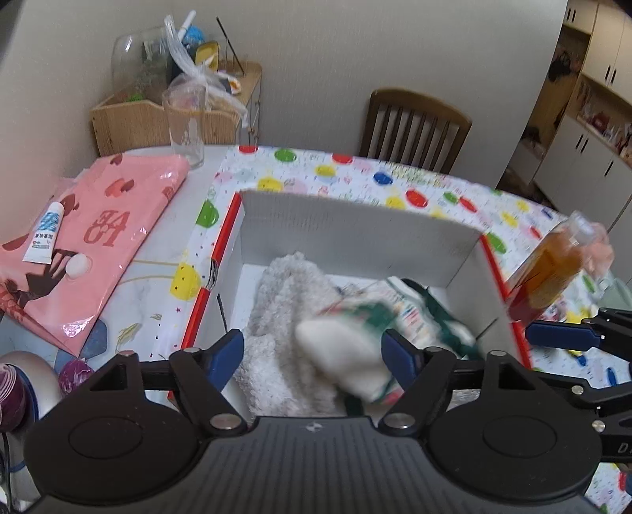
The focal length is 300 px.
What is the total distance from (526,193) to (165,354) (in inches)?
120.96

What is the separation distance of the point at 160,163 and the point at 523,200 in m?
0.799

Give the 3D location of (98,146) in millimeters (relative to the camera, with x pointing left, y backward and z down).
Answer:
(484, -498, -261)

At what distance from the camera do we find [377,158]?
1201 millimetres

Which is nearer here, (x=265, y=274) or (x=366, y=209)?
(x=366, y=209)

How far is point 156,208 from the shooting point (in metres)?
0.367

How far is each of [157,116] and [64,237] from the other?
299mm

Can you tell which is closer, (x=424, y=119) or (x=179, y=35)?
(x=179, y=35)

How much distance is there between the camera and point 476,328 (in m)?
0.281

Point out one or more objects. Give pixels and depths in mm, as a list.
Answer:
- open box (356, 233): 313 mm

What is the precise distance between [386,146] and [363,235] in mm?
1015

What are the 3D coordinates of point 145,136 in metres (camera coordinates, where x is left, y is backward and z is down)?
(0.351, -0.503, -0.262)

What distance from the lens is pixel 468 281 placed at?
0.314m

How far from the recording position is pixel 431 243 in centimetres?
31.6

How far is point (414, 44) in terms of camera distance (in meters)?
0.846

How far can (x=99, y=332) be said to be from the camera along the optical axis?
10.20 inches

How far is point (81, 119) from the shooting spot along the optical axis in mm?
421

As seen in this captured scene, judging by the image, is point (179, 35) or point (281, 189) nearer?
point (281, 189)
